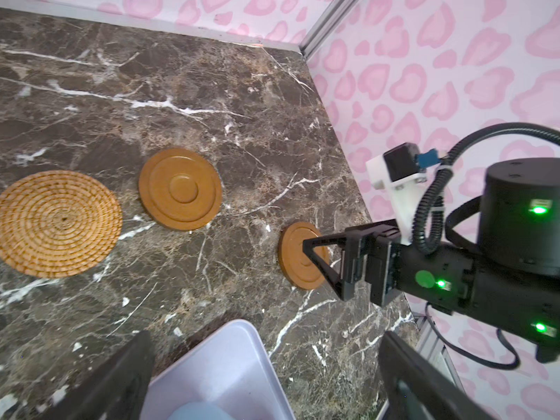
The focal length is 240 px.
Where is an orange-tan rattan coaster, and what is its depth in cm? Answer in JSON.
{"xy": [54, 219], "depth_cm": 24.3}
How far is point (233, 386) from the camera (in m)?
0.295
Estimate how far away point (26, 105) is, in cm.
25.9
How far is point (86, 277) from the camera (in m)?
0.248
